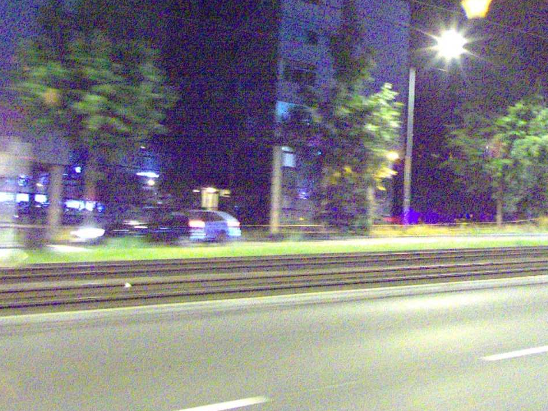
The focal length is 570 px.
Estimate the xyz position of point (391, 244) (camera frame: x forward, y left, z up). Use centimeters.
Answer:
(1919, -389, -126)

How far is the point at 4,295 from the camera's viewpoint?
8363 millimetres

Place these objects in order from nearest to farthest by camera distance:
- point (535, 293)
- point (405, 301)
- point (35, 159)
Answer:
point (405, 301) < point (535, 293) < point (35, 159)

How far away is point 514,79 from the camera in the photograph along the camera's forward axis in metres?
42.2

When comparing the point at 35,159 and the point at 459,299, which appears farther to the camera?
the point at 35,159

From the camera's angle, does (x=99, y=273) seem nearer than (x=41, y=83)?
Yes

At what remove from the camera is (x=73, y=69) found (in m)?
26.1

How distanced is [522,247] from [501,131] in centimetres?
2452

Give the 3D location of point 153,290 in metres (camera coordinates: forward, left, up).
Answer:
(8.20, 1.77, -1.20)

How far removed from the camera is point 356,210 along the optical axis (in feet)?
114

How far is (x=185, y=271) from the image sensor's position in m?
11.5

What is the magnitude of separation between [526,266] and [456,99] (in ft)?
109

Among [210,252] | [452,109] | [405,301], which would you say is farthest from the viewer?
[452,109]

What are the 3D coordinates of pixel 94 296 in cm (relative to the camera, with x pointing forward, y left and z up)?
(778, 250, -121)

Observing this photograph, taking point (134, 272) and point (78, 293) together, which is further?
point (134, 272)

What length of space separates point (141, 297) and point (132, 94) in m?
19.2

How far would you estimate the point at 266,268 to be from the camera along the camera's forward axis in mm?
12044

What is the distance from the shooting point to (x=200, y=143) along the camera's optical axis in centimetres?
5878

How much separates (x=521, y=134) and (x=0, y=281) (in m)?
38.7

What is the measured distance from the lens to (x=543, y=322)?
7315 millimetres

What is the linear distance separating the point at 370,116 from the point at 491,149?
44.3 feet

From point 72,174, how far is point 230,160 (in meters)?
15.1

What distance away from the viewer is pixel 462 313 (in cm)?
771
